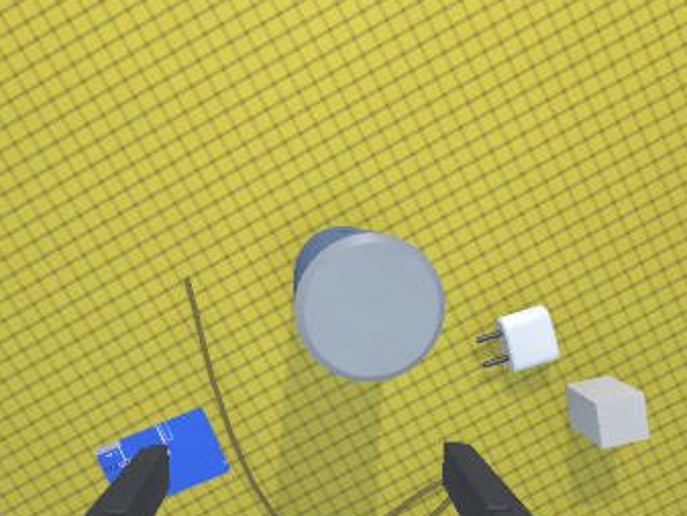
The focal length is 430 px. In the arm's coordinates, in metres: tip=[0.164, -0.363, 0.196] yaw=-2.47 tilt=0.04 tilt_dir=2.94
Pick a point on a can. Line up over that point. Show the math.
Can: pixel (365, 302)
Where the gripper would land: (299, 331)
Offset right in the image ≈ 0.027 m
Offset up in the image ≈ 0.046 m
Image right, in the arm's axes = (cos(yaw), sin(yaw)) = (cos(-2.47), sin(-2.47)) = (-0.783, -0.622)
Image up, in the arm's axes = (-sin(yaw), cos(yaw)) = (0.622, -0.783)
Move = offset right × image right + offset up × image up = 0.027 × (-0.783, -0.622) + 0.046 × (0.622, -0.783) = (0.007, -0.053) m
Goal = tip + move = (0.164, -0.363) + (0.007, -0.053) = (0.171, -0.416) m
Length of the move = √(0.007² + (-0.053)²) = 0.053 m
Already lined up (within 0.02 m)? 0.053 ≥ 0.02, so no
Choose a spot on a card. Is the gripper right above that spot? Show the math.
Card: pixel (186, 451)
Where the gripper would land: (299, 331)
Offset right in the image ≈ -0.084 m
Offset up in the image ≈ -0.089 m
Image right, in the arm's axes = (cos(yaw), sin(yaw)) = (cos(-2.47), sin(-2.47)) = (-0.783, -0.622)
Image up, in the arm's axes = (-sin(yaw), cos(yaw)) = (0.622, -0.783)
Move = offset right × image right + offset up × image up = -0.084 × (-0.783, -0.622) + (-0.089) × (0.622, -0.783) = (0.010, 0.122) m
Goal = tip + move = (0.164, -0.363) + (0.010, 0.122) = (0.174, -0.241) m
Length of the move = √(0.010² + 0.122²) = 0.122 m
Lined up (within 0.02 m)? 0.122 ≥ 0.02, so no
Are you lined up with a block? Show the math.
Block: pixel (608, 410)
Where the gripper would land: (299, 331)
Offset right in the image ≈ 0.205 m
Offset up in the image ≈ -0.048 m
Image right, in the arm's axes = (cos(yaw), sin(yaw)) = (cos(-2.47), sin(-2.47)) = (-0.783, -0.622)
Image up, in the arm's axes = (-sin(yaw), cos(yaw)) = (0.622, -0.783)
Move = offset right × image right + offset up × image up = 0.205 × (-0.783, -0.622) + (-0.048) × (0.622, -0.783) = (-0.190, -0.090) m
Goal = tip + move = (0.164, -0.363) + (-0.190, -0.090) = (-0.026, -0.453) m
Length of the move = √((-0.190)² + (-0.090)²) = 0.210 m
Lined up (within 0.02 m)? 0.210 ≥ 0.02, so no
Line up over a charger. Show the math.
Charger: pixel (524, 339)
Where the gripper would land: (299, 331)
Offset right in the image ≈ 0.156 m
Offset up in the image ≈ -0.004 m
Image right, in the arm's axes = (cos(yaw), sin(yaw)) = (cos(-2.47), sin(-2.47)) = (-0.783, -0.622)
Image up, in the arm's axes = (-sin(yaw), cos(yaw)) = (0.622, -0.783)
Move = offset right × image right + offset up × image up = 0.156 × (-0.783, -0.622) + (-0.004) × (0.622, -0.783) = (-0.125, -0.094) m
Goal = tip + move = (0.164, -0.363) + (-0.125, -0.094) = (0.039, -0.457) m
Length of the move = √((-0.125)² + (-0.094)²) = 0.156 m
Already lined up (within 0.02 m)? 0.156 ≥ 0.02, so no
